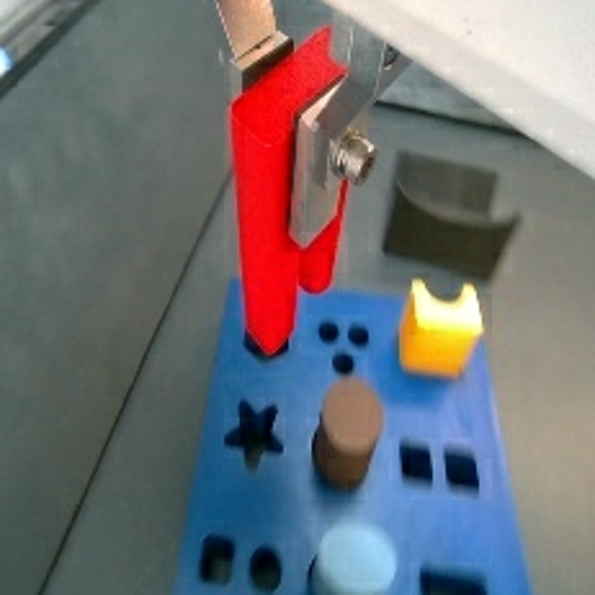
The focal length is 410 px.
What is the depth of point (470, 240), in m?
0.42
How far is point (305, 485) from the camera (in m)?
0.29
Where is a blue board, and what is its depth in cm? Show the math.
Location: (439, 485)
Edges: (202, 443), (500, 443)
Apparent size = 500 - 202 = 298 px
Real size ≈ 22.7 cm
Depth = focal length * real size / apparent size = 410 * 22.7 / 298 = 31.2 cm
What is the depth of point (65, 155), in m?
0.38
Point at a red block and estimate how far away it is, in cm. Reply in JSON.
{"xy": [274, 264], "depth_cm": 15.6}
